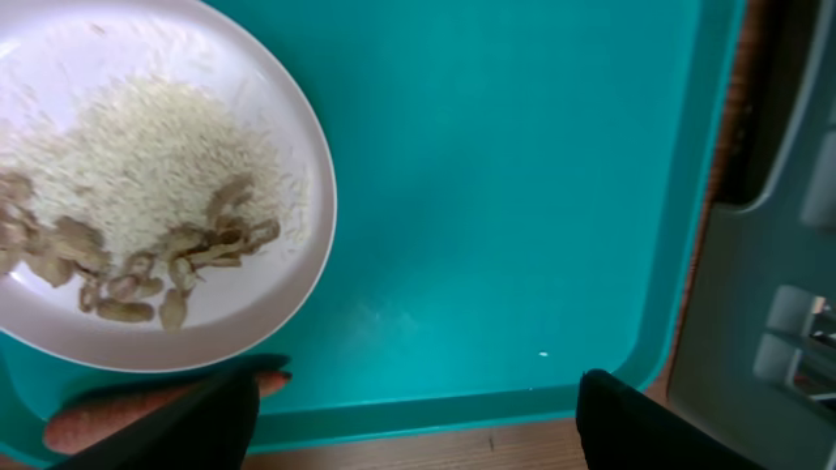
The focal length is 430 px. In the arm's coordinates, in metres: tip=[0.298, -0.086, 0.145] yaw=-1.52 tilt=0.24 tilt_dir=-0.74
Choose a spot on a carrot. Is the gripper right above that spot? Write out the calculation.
Carrot: at (92, 422)
Where the gripper would land: (372, 220)
Gap right in the image ≈ -0.152 m
Gap up in the image ≈ -0.101 m
Image right, in the arm's axes = (cos(yaw), sin(yaw)) = (cos(-1.52), sin(-1.52)) = (0.051, -0.999)
Image up, in the arm's axes = (-sin(yaw), cos(yaw)) = (0.999, 0.051)
Move = gap right * image right + gap up * image up = -0.152 * (0.051, -0.999) + (-0.101) * (0.999, 0.051) = (-0.109, 0.147) m
Target = tip + move = (0.298, -0.086) + (-0.109, 0.147) = (0.189, 0.061) m
Length of the move = sqrt((-0.109)^2 + 0.147^2) = 0.183 m
Lined up (within 0.02 m)? 0.183 >= 0.02, so no
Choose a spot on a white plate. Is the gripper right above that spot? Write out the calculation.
White plate: at (170, 34)
Where the gripper would land: (372, 220)
Gap right in the image ≈ -0.090 m
Gap up in the image ≈ 0.093 m
Image right, in the arm's axes = (cos(yaw), sin(yaw)) = (cos(-1.52), sin(-1.52)) = (0.051, -0.999)
Image up, in the arm's axes = (-sin(yaw), cos(yaw)) = (0.999, 0.051)
Move = gap right * image right + gap up * image up = -0.090 * (0.051, -0.999) + 0.093 * (0.999, 0.051) = (0.088, 0.095) m
Target = tip + move = (0.298, -0.086) + (0.088, 0.095) = (0.386, 0.009) m
Length of the move = sqrt(0.088^2 + 0.095^2) = 0.129 m
Lined up (within 0.02 m)? 0.129 >= 0.02, so no
